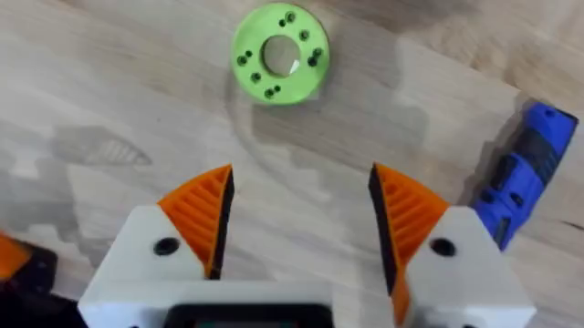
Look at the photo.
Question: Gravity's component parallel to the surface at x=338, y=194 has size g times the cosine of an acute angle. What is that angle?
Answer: 90°

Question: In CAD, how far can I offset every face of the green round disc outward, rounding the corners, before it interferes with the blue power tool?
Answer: 7.4 inches

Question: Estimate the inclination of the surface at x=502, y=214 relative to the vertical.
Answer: 74°

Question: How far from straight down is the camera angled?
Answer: 23°

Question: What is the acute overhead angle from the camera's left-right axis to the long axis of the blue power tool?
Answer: 71°

